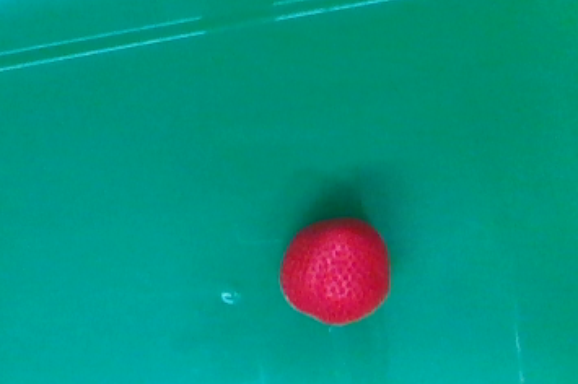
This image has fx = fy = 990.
To fit around the rounded red fruit at column 337, row 257, the fingers should spread 5.0 centimeters.
